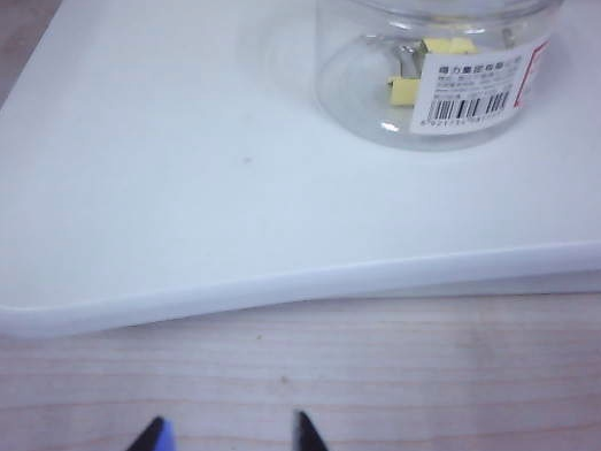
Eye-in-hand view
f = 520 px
Measured from the camera, point column 325, row 282 is 7in away.
Measured from the camera, point column 71, row 158 is 9in away.
The distance between the lens and point column 292, row 166 is 9in.
Between point column 556, row 124 and point column 308, row 45, the nearer to the camera turns out to be point column 556, row 124.
Point column 556, row 124 lies at a distance from point column 308, row 45 of about 5in.
